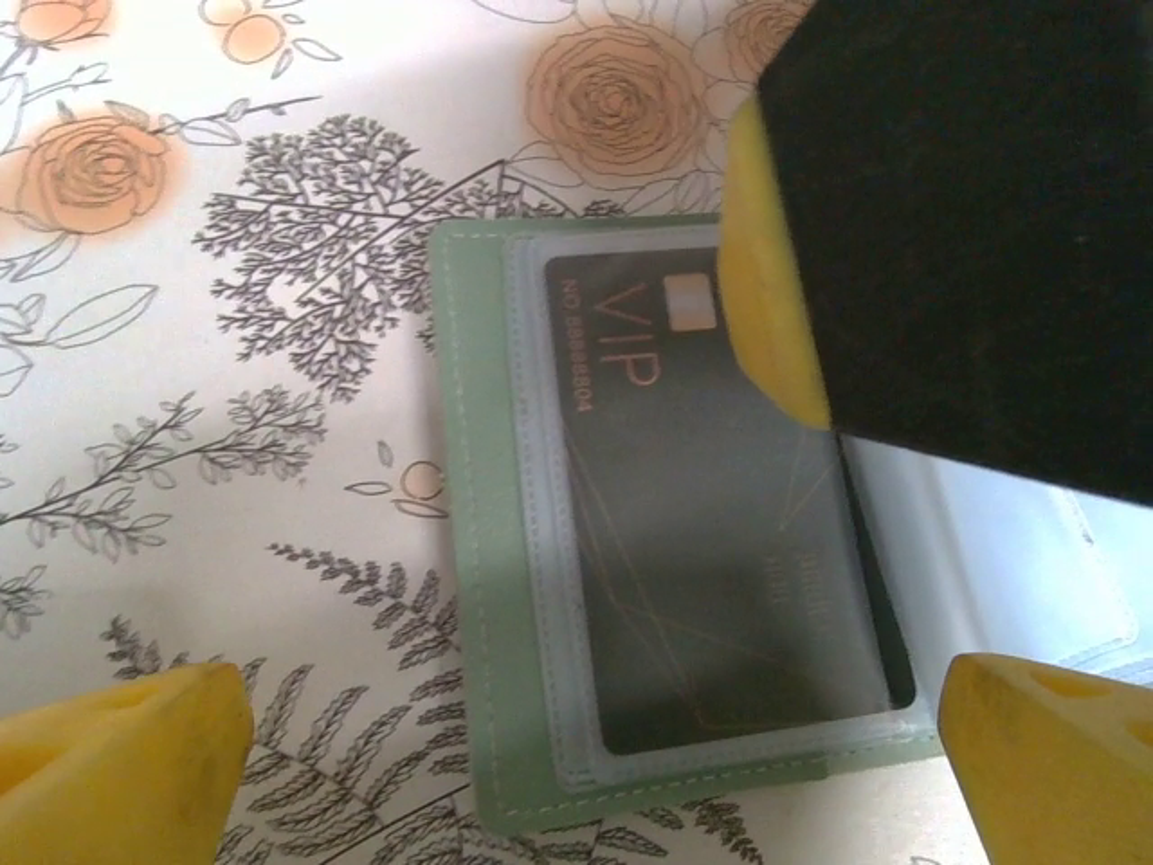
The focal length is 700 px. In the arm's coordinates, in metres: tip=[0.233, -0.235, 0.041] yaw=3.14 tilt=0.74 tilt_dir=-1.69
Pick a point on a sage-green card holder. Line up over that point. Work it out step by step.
Sage-green card holder: at (681, 635)
Going straight down, the gripper lands at: (582, 681)
Error right in the image ≈ 0.016 m
Error up in the image ≈ 0.007 m
Image right, in the arm's axes = (cos(yaw), sin(yaw)) = (cos(3.14), sin(3.14)) = (-1.000, 0.002)
Image up, in the arm's axes = (-sin(yaw), cos(yaw)) = (-0.002, -1.000)
Move = error right · image right + error up · image up = 0.016 · (-1.000, 0.002) + 0.007 · (-0.002, -1.000) = (-0.016, -0.007) m
Target = tip + move = (0.233, -0.235) + (-0.016, -0.007) = (0.217, -0.242) m
Length of the move = √((-0.016)² + (-0.007)²) = 0.017 m
Lined up already (within 0.02 m)? 0.017 < 0.02, so yes
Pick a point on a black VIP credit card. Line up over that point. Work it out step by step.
Black VIP credit card: at (726, 611)
Going straight down, the gripper lands at: (582, 681)
Error right in the image ≈ 0.024 m
Error up in the image ≈ 0.011 m
Image right, in the arm's axes = (cos(yaw), sin(yaw)) = (cos(3.14), sin(3.14)) = (-1.000, 0.002)
Image up, in the arm's axes = (-sin(yaw), cos(yaw)) = (-0.002, -1.000)
Move = error right · image right + error up · image up = 0.024 · (-1.000, 0.002) + 0.011 · (-0.002, -1.000) = (-0.024, -0.011) m
Target = tip + move = (0.233, -0.235) + (-0.024, -0.011) = (0.209, -0.246) m
Length of the move = √((-0.024)² + (-0.011)²) = 0.026 m
Lined up already (within 0.02 m)? 0.026 ≥ 0.02, so no
